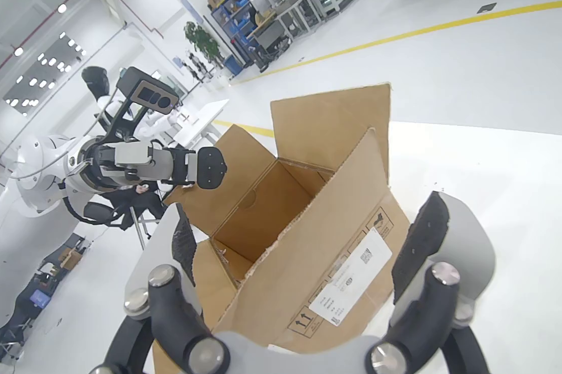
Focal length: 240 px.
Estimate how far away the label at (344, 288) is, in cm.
30.8
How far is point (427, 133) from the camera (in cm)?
52.9
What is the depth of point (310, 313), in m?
0.291
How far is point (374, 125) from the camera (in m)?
0.287
